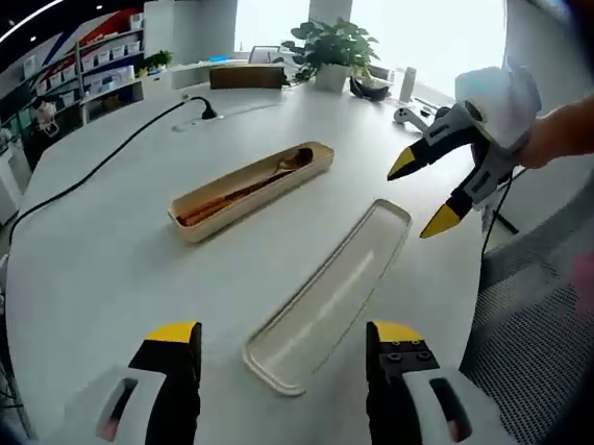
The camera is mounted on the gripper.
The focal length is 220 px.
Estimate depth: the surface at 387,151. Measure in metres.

approx. 0.405m

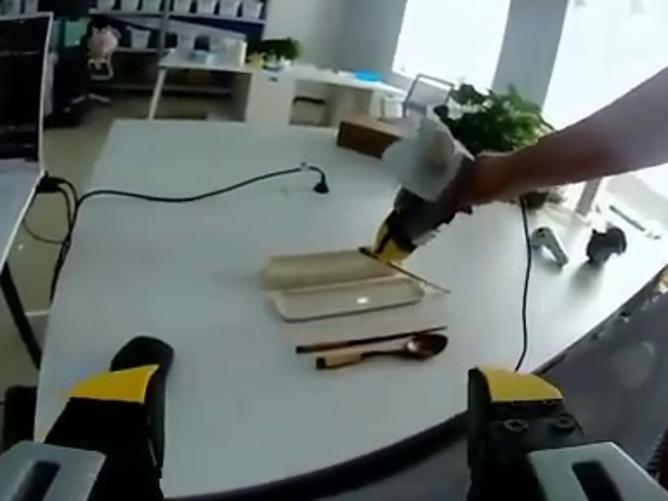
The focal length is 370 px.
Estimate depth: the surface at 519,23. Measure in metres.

approx. 2.425m

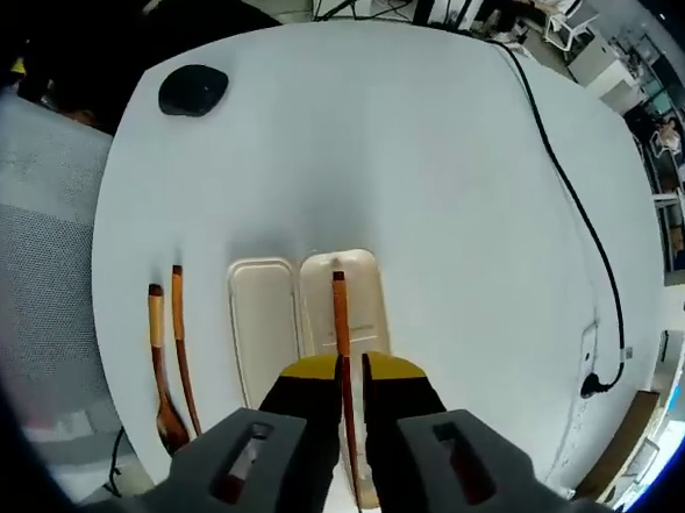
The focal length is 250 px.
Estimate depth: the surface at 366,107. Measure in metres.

approx. 0.198m

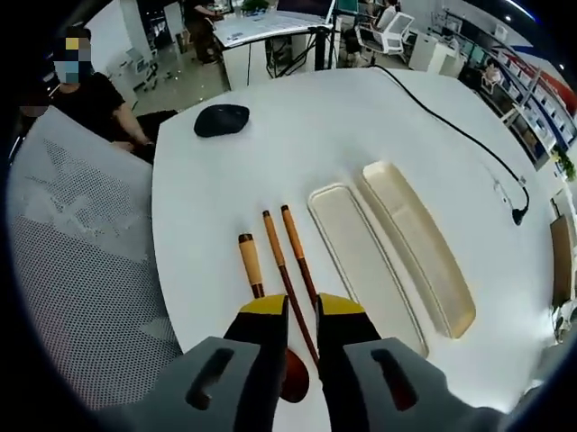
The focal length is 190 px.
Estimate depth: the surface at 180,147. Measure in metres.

approx. 0.270m

